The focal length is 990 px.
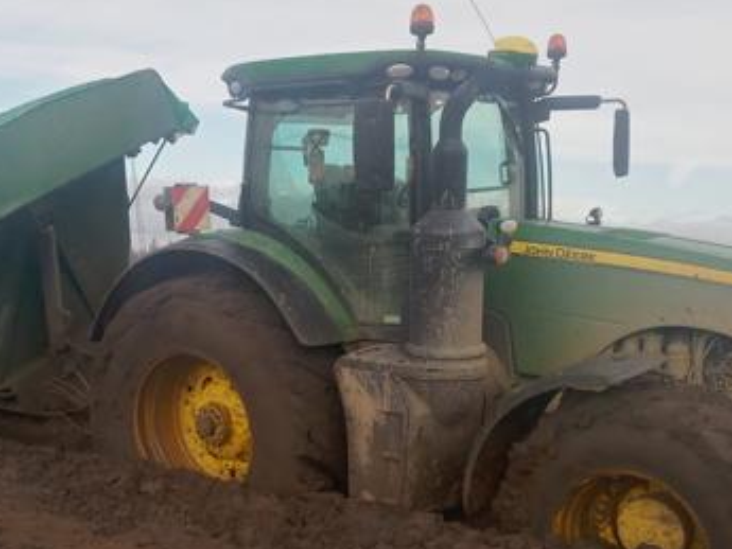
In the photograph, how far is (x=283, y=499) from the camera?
4.23m

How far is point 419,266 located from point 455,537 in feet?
3.53

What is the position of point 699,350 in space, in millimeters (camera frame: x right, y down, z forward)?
(1339, 309, 4079)

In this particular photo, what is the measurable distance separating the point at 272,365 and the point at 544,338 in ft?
3.88

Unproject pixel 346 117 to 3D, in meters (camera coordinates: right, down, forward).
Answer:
(-0.09, -0.70, 4.47)

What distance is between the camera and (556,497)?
3.63 metres

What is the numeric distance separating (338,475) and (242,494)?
43cm

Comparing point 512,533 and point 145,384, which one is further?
point 145,384

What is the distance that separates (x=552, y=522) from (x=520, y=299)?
3.57 feet

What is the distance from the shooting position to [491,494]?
393cm

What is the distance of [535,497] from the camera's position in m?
3.68

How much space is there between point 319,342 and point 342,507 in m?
0.70

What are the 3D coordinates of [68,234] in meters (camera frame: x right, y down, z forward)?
(-1.71, -0.23, 5.64)

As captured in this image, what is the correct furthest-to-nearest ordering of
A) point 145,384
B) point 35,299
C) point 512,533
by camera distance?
point 35,299 > point 145,384 > point 512,533

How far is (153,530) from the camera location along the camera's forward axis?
4128 mm

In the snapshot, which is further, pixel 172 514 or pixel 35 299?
pixel 35 299

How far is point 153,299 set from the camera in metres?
4.69

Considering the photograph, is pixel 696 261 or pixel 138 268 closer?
pixel 696 261

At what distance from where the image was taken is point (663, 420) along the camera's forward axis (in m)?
3.42

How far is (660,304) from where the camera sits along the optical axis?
13.4ft

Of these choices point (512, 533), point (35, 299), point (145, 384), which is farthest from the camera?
point (35, 299)

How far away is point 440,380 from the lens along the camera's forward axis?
13.1 ft

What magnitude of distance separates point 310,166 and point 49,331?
2082 millimetres
